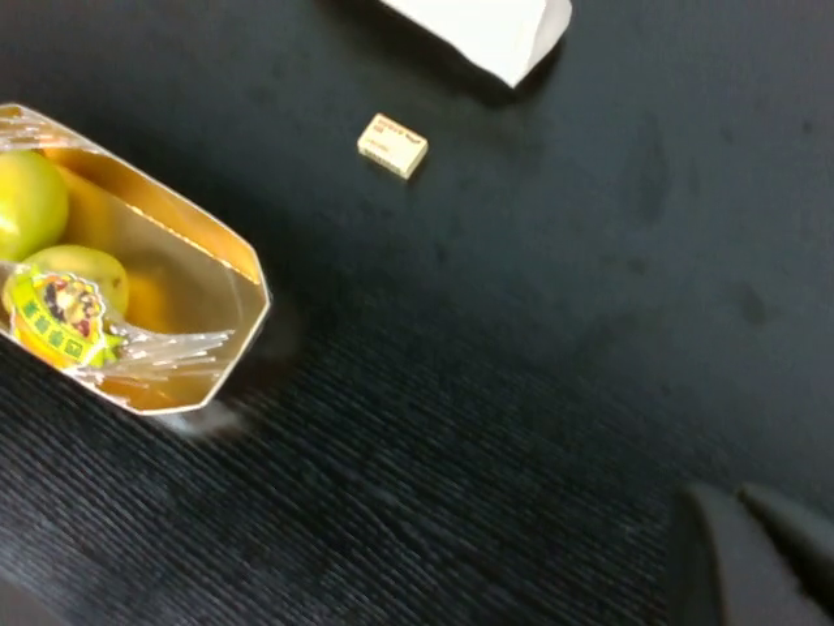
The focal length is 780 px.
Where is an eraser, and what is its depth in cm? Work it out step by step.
Pixel: (386, 142)
Edges: (365, 130), (420, 162)
Span in the image = sqrt((420 - 365)^2 + (162 - 130)^2) = 64 px
True span ≈ 3.4 cm
Depth = focal length * true span / span in the image = 780 * 3.4 / 64 = 41.4 cm
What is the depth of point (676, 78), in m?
0.43
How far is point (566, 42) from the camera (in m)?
0.43
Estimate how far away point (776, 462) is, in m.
0.38
